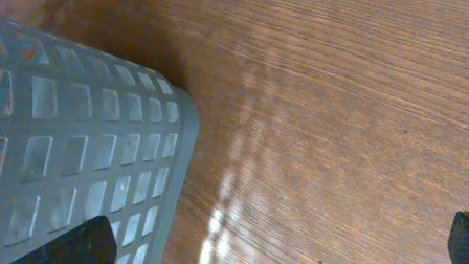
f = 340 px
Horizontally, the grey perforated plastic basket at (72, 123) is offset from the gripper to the left.
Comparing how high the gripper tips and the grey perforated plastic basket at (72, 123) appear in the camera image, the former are lower.
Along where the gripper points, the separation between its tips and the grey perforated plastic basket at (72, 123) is 103 mm.
